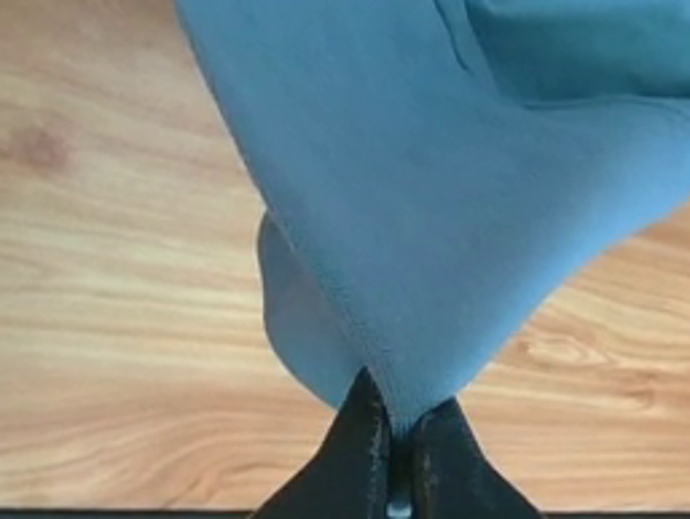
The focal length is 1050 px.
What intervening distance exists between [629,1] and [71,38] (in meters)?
0.16

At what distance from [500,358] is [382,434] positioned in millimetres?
265

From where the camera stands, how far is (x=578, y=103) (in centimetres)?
32.2

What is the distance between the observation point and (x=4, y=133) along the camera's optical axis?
0.896 feet

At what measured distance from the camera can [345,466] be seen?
0.11 metres

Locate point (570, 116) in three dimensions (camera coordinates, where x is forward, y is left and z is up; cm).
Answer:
(31.5, -6.9, 4.3)

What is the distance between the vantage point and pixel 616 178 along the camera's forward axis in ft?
0.97

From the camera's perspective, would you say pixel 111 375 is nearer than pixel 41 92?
No

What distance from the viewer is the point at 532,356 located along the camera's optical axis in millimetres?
383

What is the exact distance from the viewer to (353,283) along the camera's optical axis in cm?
15.4

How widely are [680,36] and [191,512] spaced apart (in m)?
0.22

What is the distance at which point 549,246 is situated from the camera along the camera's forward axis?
0.729 feet

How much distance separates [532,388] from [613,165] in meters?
0.12

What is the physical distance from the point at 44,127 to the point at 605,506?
0.29 meters

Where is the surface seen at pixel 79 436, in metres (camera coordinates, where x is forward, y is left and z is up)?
(0.324, 0.080, -0.054)

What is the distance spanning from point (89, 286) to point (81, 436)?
0.05 meters

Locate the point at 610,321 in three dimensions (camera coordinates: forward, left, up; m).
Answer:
(0.391, -0.101, -0.023)

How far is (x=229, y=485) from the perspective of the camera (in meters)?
0.35

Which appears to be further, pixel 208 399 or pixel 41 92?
pixel 208 399

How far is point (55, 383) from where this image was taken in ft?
1.02

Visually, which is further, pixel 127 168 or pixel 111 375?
pixel 111 375
